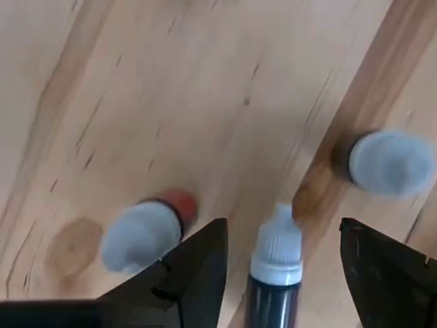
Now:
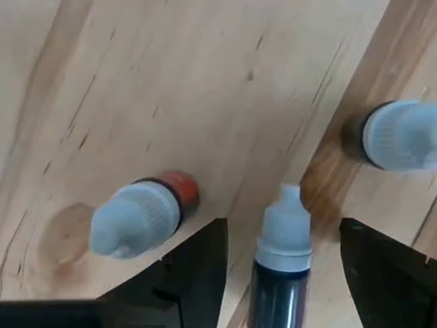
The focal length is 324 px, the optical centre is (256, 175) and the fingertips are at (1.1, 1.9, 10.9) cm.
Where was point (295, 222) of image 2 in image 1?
[287, 239]
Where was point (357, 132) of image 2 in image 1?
[344, 156]
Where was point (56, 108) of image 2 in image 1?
[64, 127]
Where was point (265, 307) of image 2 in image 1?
[259, 318]
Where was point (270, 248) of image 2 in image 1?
[264, 263]
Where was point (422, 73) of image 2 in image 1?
[406, 99]
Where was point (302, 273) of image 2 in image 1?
[293, 286]
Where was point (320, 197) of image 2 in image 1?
[311, 214]
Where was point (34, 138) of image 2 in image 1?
[43, 155]
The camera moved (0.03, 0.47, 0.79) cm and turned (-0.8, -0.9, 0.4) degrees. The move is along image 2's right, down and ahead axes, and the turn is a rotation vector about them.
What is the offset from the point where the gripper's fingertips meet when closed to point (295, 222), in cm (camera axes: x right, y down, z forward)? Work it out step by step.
Same point in image 1: (287, 239)
Lens distortion: small
With the camera's turn undone = (287, 239) rotated by (0.8, 0.9, -0.4) degrees = (292, 234)
Disparity in y = 234 - 222 = 12 px
Pixels from centre = 234 - 175 = 59 px
Depth = (focal length * move down - pixels from centre * move ahead) / disparity = (324 * 0.47 - 59 * 0.79) / 12 = (152.28 - 46.61) / 12 = 105.67 / 12 = 8.8 cm
Right of the camera = (x - centre x) * depth / focal length = (295 - 256) * 8.8 / 324 = 1.1 cm
Down from the camera = (y - centre y) * depth / focal length = (222 - 175) * 8.8 / 324 = 1.3 cm
From the fingertips = (right, down, depth) - fingertips = (1.1, 1.3, 8.8) - (1.1, 1.9, 10.9) = (0.0, -0.6, -2.1) cm
Would the fingertips close on that exact spot? maybe
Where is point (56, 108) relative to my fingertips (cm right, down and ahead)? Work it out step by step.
Same point in image 1: (64, 127)
Lens distortion: small
With the camera's turn undone = (64, 127) rotated by (0.8, 0.9, -0.4) degrees = (70, 124)
Disparity in y = 124 - 108 = 16 px
Pixels from centre = 124 - 175 = -51 px
Depth = (focal length * move down - pixels from centre * move ahead) / disparity = (324 * 0.47 - (-51) * 0.79) / 16 = (152.28 - (-40.29)) / 16 = 192.57 / 16 = 12.0 cm
Right of the camera = (x - centre x) * depth / focal length = (56 - 256) * 12.0 / 324 = -7.4 cm
Down from the camera = (y - centre y) * depth / focal length = (108 - 175) * 12.0 / 324 = -2.5 cm
From the fingertips = (right, down, depth) - fingertips = (-7.4, -2.5, 12.0) - (1.1, 1.9, 10.9) = (-8.5, -4.4, 1.1) cm
Would the fingertips close on that exact spot? no
